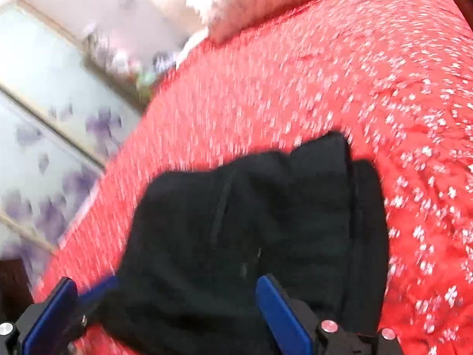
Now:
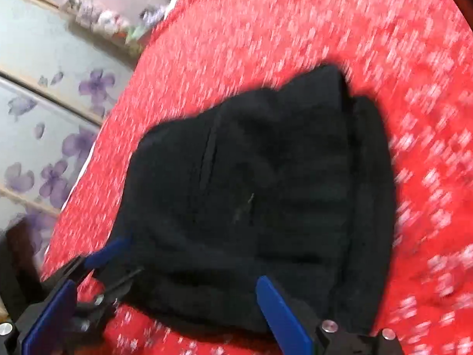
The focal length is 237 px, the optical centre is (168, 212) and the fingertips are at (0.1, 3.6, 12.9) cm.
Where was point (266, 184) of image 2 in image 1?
[272, 240]
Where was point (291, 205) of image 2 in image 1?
[295, 260]
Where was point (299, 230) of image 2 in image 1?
[301, 281]
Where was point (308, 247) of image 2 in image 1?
[309, 296]
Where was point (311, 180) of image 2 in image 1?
[314, 238]
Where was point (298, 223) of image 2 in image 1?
[301, 275]
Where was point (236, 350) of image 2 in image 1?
out of view
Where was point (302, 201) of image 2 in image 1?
[305, 256]
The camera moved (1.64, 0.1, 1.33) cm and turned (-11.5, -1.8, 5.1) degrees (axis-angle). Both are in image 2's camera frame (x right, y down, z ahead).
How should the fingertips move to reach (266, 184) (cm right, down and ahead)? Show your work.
In image 1: (272, 240)
Lens distortion: too large to triangulate
Estimated depth ≈ 14.3 cm
Right of the camera ≈ 6.3 cm
Down from the camera ≈ -1.8 cm
From the fingertips = (right, down, depth) - fingertips = (6.3, -1.8, 14.3) - (0.1, 3.6, 12.9) = (6.2, -5.4, 1.4) cm
Would closing now pinch that exact spot? no
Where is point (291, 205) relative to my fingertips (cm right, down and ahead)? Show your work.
In image 1: (295, 260)
Lens distortion: too large to triangulate
Estimated depth ≈ 12.9 cm
Right of the camera ≈ 7.4 cm
Down from the camera ≈ -0.4 cm
From the fingertips = (right, down, depth) - fingertips = (7.4, -0.4, 12.9) - (0.1, 3.6, 12.9) = (7.3, -4.0, 0.0) cm
Would closing now pinch that exact spot? no
